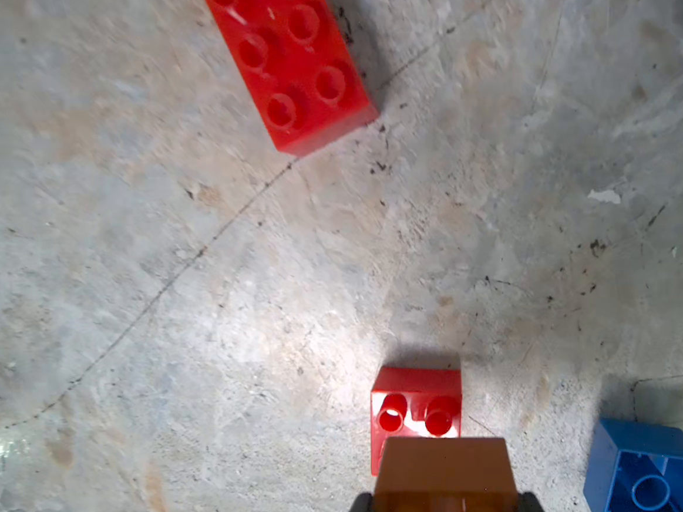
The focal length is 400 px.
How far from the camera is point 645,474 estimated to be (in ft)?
0.365

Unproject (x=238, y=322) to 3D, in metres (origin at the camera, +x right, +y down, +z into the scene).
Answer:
(-0.037, 0.024, 0.162)

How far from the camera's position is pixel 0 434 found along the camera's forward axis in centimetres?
19.3

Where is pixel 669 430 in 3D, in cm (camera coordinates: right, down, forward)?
(12.1, 6.0, 12.0)

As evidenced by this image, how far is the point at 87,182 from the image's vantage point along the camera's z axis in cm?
16.8

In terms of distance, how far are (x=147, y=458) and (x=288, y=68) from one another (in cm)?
15.2

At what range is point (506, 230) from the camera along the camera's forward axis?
5.25 inches

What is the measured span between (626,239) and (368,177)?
0.094 m

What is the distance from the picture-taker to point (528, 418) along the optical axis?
0.139 metres

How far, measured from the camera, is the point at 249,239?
0.157 meters

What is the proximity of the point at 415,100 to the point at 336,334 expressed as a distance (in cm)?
8.3

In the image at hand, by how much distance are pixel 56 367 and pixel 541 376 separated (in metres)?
0.189

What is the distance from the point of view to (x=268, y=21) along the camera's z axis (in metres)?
0.128

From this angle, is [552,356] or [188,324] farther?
[188,324]

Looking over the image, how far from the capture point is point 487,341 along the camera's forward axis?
13.9 cm

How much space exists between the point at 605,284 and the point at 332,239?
0.101 metres

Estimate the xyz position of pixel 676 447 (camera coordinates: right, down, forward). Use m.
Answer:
(0.114, 0.061, 0.109)

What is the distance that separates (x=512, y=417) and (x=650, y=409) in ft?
0.178

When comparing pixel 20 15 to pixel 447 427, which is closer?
pixel 447 427

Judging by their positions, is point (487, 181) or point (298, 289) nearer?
point (487, 181)

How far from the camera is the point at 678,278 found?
0.120m
